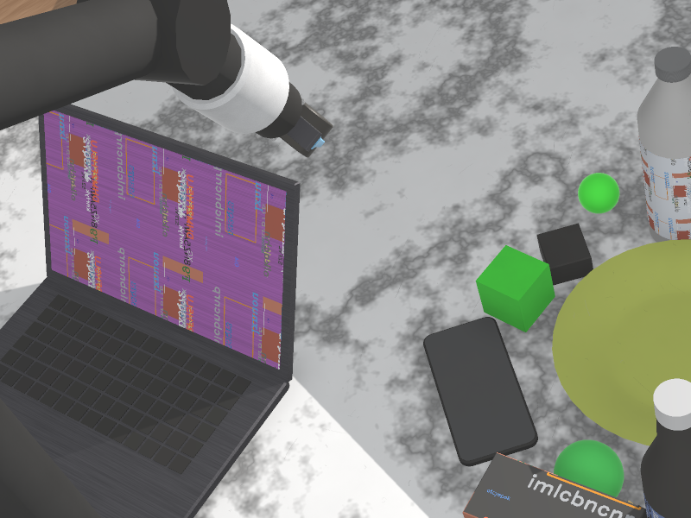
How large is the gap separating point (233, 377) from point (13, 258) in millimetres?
344

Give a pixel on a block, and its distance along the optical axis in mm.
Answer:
(565, 253), 1239 mm

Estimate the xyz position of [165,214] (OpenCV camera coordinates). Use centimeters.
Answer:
(-17.2, -4.2, 126.4)

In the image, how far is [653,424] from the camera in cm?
111.9

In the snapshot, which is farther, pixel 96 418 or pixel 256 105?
pixel 96 418

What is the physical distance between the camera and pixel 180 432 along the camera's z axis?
4.046 feet

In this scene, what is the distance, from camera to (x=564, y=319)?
1199 mm

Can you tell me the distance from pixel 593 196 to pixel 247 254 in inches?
13.24

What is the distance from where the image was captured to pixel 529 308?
3.978 ft

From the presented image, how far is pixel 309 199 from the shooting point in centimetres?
140.3

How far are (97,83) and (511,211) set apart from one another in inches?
26.09

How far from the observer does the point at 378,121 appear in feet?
4.771

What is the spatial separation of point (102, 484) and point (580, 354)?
0.451 m

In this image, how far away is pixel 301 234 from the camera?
4.506 feet

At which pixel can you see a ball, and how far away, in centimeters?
(599, 192), 126.6 centimeters

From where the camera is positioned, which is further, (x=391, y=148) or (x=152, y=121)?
(x=152, y=121)

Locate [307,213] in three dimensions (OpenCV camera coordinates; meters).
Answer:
(-0.039, -0.048, 1.390)

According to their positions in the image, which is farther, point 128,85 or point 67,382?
point 128,85

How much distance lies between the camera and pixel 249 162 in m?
1.462
